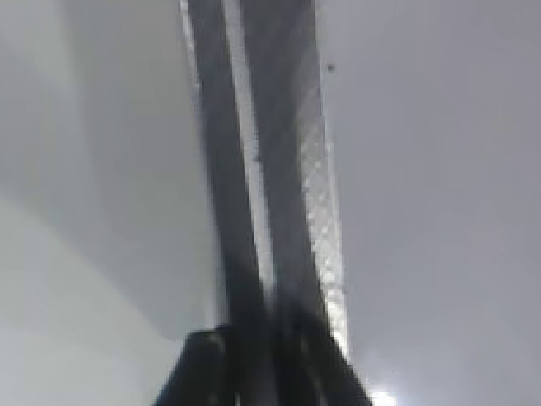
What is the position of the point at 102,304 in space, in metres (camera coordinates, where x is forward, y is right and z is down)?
(0.161, -0.032, 0.019)

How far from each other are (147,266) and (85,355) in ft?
0.075

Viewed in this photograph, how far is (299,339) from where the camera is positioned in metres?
0.114

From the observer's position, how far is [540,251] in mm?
153

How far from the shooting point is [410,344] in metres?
0.155

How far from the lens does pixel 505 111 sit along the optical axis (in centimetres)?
14.3

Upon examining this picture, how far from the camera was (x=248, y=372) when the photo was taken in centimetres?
13.4

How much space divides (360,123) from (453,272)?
0.034m

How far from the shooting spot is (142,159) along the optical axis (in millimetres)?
150

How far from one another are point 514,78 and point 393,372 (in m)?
0.056

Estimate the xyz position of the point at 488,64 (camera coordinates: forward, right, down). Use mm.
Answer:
(139, 35, -23)

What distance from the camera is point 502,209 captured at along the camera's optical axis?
150mm

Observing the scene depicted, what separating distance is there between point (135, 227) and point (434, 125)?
5.6 cm

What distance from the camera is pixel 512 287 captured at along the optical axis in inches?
6.12

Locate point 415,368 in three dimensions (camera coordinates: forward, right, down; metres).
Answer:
(0.156, 0.026, 0.030)

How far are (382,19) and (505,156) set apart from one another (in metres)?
0.033

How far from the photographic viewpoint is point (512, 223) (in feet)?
0.496

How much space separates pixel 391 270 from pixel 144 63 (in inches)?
2.21
